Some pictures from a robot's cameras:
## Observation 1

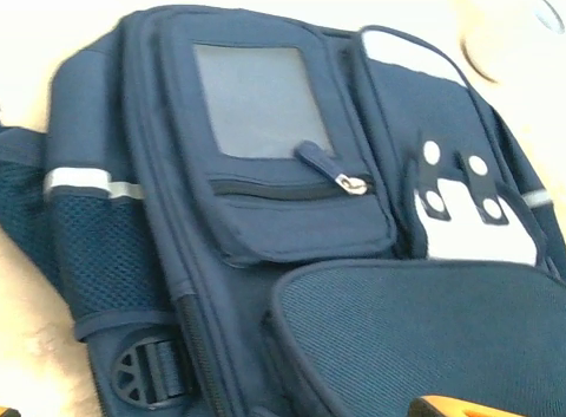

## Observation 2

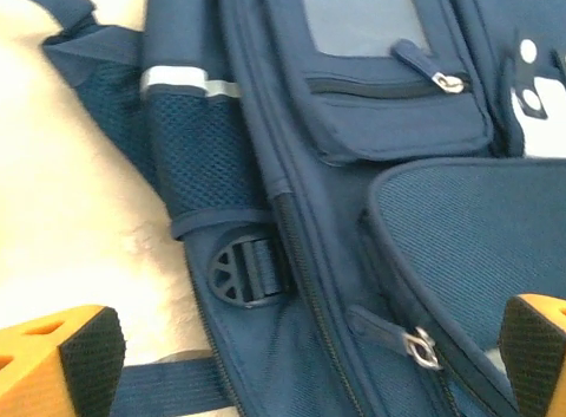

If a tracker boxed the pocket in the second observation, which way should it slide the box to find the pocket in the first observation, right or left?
Left.
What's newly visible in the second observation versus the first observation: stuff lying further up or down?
Down.
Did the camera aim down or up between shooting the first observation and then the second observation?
Down.
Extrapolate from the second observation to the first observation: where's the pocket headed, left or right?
Left.
